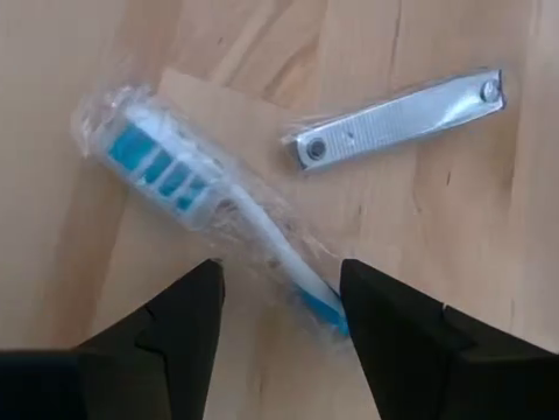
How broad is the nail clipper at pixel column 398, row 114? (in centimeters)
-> 1.4 cm
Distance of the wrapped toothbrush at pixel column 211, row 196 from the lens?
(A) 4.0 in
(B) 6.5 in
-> A
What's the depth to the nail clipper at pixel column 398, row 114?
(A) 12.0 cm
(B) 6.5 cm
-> A
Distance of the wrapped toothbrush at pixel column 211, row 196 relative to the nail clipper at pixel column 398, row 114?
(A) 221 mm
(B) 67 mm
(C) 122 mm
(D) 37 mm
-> B
